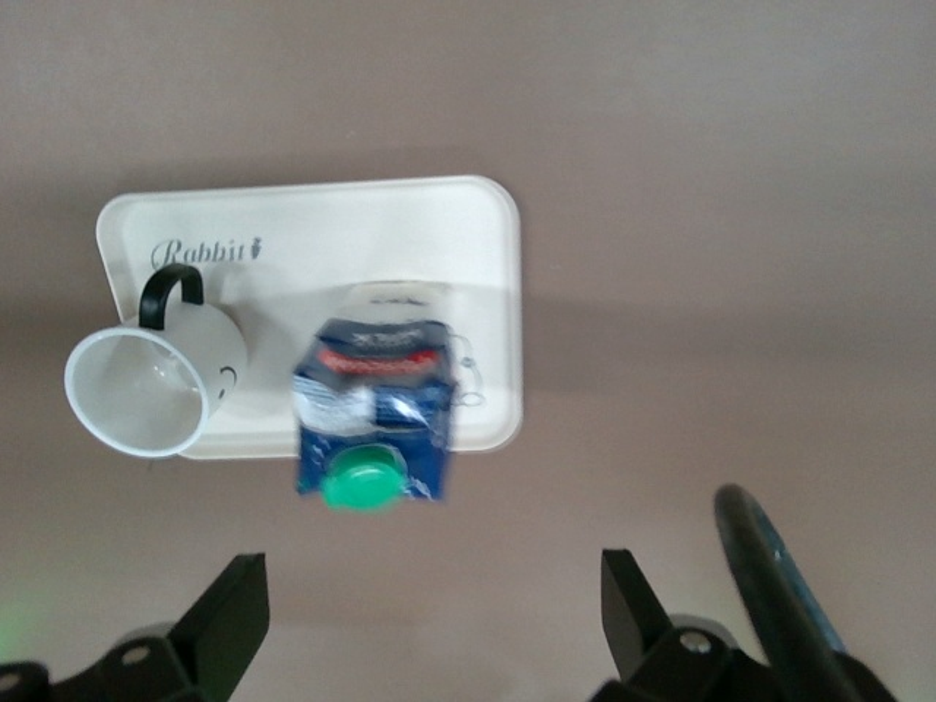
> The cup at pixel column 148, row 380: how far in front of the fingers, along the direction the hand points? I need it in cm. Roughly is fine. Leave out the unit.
28
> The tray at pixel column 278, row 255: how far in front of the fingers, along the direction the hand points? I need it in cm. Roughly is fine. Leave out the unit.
28
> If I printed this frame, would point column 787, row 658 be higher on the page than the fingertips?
No.
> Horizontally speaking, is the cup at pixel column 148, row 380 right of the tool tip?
No.
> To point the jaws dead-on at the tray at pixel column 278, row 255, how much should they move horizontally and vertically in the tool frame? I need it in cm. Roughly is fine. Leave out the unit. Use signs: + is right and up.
[-13, 10]
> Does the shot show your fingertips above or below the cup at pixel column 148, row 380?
Below.
